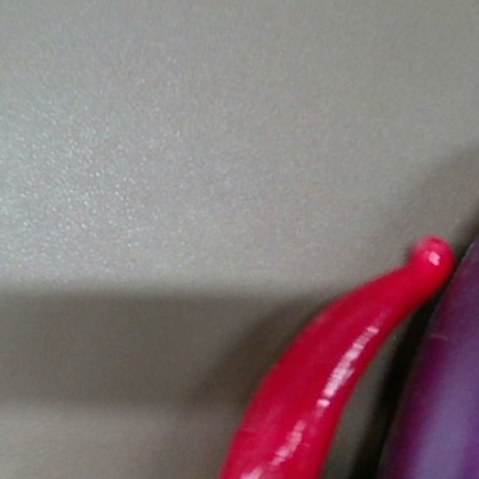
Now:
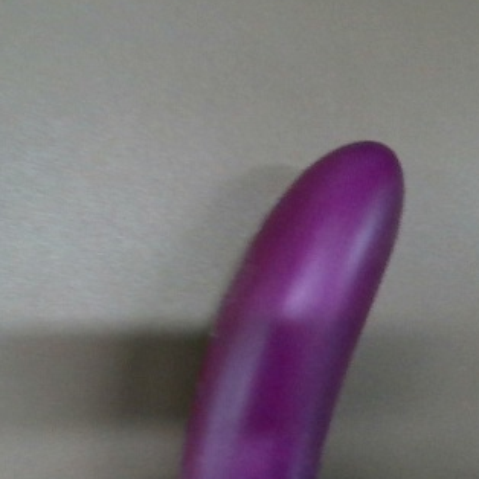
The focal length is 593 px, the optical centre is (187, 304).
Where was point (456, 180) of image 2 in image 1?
out of view
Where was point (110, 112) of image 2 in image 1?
[321, 62]
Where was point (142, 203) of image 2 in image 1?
[349, 173]
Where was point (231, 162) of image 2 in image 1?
[452, 132]
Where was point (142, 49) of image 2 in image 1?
out of view
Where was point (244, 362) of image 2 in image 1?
out of view
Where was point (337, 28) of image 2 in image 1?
out of view
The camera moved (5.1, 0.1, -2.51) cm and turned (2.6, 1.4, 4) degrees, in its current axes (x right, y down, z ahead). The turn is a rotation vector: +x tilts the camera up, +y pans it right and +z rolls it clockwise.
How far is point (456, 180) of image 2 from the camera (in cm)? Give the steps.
Same point in image 1: out of view, so can't triangulate
Depth ≈ 19.8 cm
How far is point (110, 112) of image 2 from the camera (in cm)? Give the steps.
Same point in image 1: (321, 62)
Lens distortion: small
Corrected for the turn = (321, 62) rotated by (-2.6, -1.4, -4) degrees = (288, 86)
Parallax in x = 288 − 110 = 178 px
Pixels from centre = 288 − 187 = 101 px
Depth = (focal length × move right − pixels from centre × move ahead) ÷ parallax = (593 × 5.1 − 101 × (-2.51)) ÷ 178 = (3024.3 − (-253.51)) ÷ 178 = 3277.81 ÷ 178 = 18.4 cm
